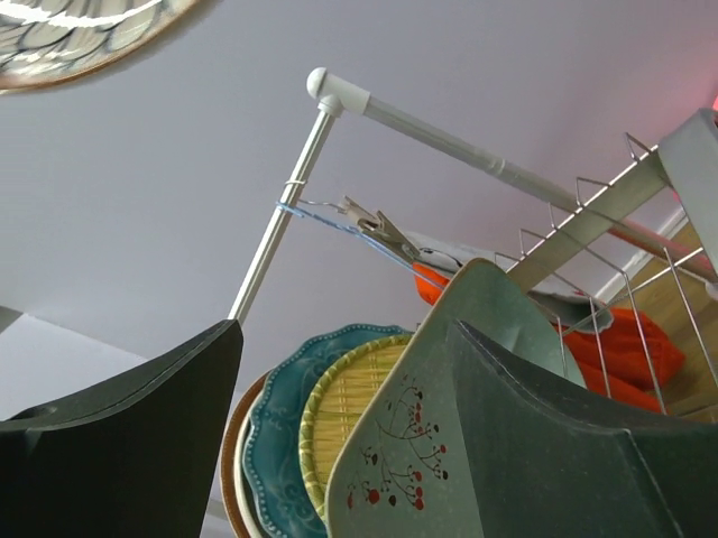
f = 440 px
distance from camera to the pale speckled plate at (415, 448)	22.1 cm
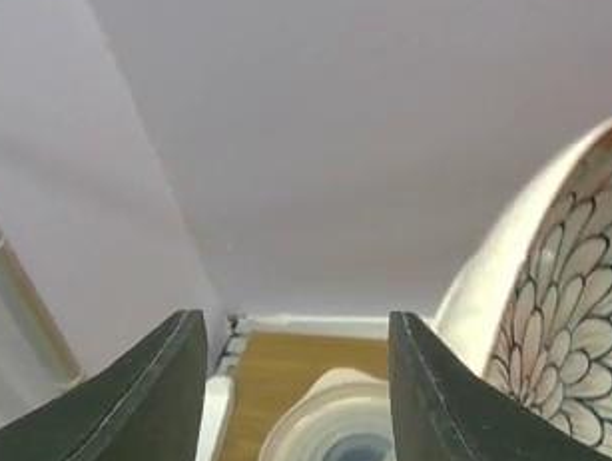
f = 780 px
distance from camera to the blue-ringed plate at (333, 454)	74.9 cm
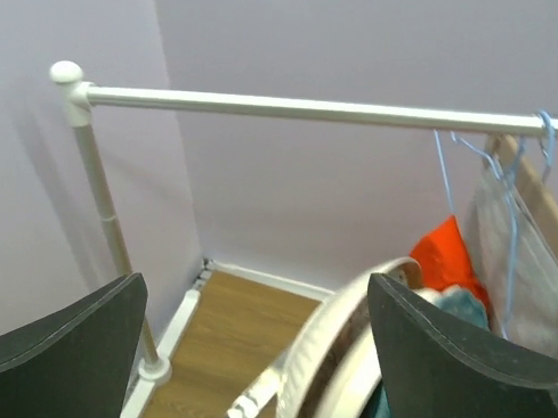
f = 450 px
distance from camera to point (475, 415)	6.8 cm
